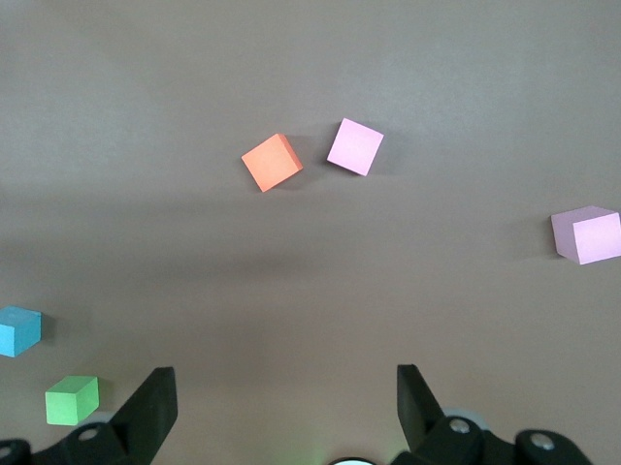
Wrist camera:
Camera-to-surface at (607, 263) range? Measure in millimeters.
574
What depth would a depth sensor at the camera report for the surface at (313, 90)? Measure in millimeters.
558
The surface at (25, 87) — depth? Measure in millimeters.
596
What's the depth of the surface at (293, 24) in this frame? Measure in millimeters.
540
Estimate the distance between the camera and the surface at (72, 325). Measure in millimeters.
685
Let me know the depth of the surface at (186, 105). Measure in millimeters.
579
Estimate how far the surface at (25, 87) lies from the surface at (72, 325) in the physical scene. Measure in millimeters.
413
